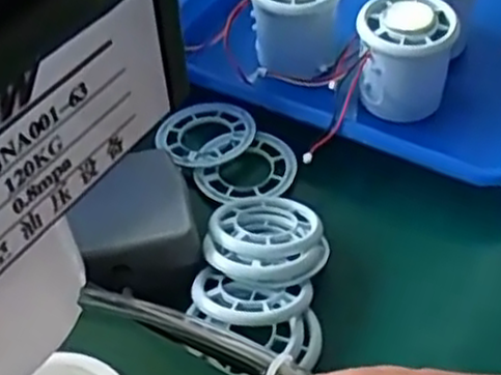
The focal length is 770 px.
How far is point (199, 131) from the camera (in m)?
0.436
